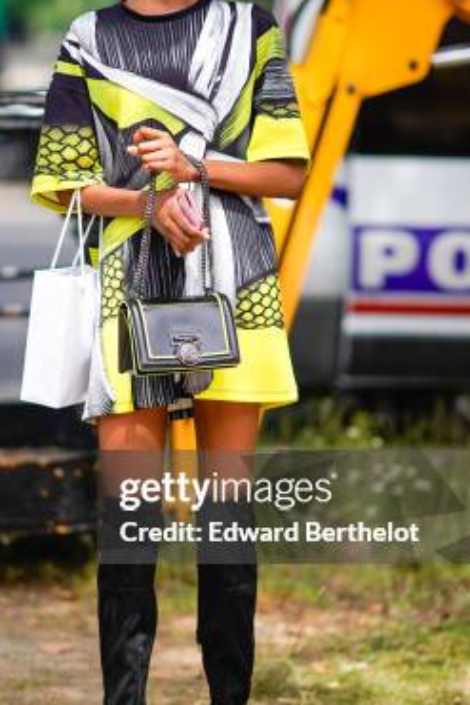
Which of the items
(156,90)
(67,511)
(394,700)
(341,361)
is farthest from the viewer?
(341,361)

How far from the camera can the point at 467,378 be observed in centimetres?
1445

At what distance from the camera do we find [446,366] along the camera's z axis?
1434 cm

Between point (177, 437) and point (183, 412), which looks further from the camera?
point (177, 437)

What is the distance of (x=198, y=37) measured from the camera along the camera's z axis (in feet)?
22.0

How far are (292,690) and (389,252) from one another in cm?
531

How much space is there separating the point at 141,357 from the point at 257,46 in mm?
765

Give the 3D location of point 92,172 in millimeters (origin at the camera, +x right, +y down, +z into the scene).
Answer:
(-285, -359, 6746)

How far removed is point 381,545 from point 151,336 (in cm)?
491

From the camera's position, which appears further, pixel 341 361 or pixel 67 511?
pixel 341 361

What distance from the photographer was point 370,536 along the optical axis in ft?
37.4

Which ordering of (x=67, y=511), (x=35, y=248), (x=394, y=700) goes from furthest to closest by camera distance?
(x=35, y=248)
(x=67, y=511)
(x=394, y=700)

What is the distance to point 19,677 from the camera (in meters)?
9.30

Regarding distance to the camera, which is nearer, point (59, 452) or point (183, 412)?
point (183, 412)

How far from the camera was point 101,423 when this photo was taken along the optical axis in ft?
22.4

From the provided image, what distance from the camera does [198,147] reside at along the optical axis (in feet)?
21.9

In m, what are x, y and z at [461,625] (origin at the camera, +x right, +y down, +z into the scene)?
(0.68, 0.82, 10.11)

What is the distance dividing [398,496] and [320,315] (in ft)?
7.98

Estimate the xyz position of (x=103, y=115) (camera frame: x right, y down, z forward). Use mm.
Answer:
(-262, -473, 6745)

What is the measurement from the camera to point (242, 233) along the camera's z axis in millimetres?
6792

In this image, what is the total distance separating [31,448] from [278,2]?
9.96ft

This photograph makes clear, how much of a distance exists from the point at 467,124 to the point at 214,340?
8150mm

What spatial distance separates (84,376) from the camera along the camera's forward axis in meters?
6.70
